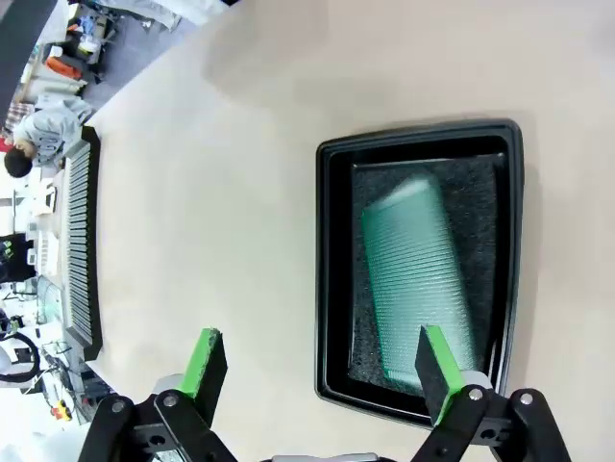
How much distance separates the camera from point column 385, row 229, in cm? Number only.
23.3
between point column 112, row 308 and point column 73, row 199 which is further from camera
point column 73, row 199
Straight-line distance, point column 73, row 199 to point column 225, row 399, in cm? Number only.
59.5
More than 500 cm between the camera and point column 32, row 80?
No.
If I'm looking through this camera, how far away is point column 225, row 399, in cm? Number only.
35.9
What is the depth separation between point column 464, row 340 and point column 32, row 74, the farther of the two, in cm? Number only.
261.1
